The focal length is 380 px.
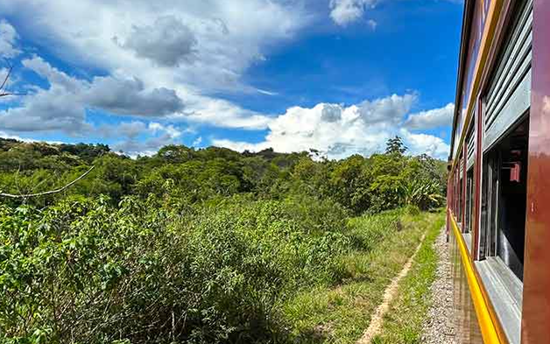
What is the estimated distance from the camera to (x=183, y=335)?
4.71 m

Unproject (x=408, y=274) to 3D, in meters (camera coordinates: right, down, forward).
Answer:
(3.40, 2.61, 9.46)

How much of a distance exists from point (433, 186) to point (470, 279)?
3035 centimetres

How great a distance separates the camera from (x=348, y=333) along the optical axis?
223 inches

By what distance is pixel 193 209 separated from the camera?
5862mm

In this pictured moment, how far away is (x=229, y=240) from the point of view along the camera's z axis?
564 centimetres

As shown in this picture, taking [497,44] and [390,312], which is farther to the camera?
[390,312]

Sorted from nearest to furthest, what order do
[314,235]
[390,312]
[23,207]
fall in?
[23,207] < [390,312] < [314,235]

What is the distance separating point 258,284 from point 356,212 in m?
23.9

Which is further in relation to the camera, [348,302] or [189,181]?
[189,181]

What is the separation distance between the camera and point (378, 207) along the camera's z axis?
2750 cm

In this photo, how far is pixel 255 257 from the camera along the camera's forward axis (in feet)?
18.9

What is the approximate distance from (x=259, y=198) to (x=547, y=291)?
60.7ft

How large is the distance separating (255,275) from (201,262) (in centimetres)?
130

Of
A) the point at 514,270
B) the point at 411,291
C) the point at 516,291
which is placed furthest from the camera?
the point at 411,291

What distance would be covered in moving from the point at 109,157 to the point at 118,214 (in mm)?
29690

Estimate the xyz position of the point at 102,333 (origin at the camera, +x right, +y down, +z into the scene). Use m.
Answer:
(-1.59, 1.51, 3.62)

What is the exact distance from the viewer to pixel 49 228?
3244mm

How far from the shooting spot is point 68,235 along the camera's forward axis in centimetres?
338

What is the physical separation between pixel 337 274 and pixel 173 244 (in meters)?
5.23

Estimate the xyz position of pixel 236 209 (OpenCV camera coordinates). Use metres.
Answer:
(-0.98, 1.00, 10.08)

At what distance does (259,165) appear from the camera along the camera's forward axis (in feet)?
176

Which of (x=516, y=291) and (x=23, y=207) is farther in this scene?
(x=23, y=207)
